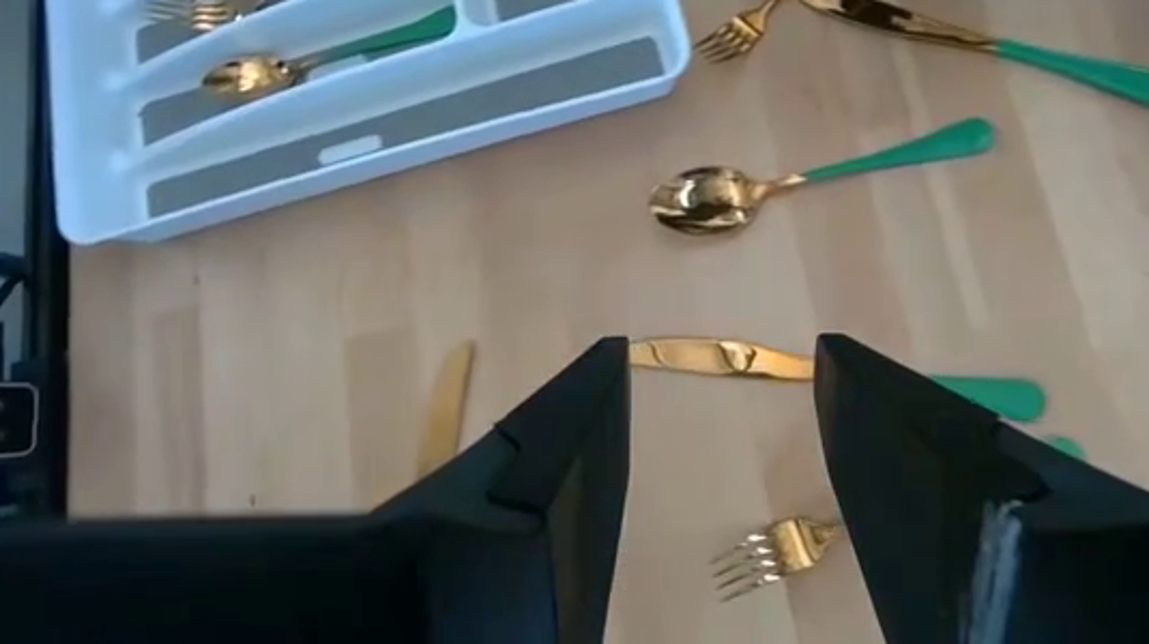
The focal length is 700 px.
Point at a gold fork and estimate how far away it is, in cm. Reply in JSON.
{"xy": [778, 550], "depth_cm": 37.1}
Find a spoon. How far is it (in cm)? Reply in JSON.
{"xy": [707, 202], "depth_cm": 40.2}
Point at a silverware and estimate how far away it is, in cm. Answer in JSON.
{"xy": [1145, 84], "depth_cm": 39.3}
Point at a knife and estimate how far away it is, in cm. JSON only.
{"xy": [684, 355], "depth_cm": 39.7}
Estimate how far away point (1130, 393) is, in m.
0.365
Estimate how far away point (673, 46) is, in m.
0.399
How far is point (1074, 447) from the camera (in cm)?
36.3
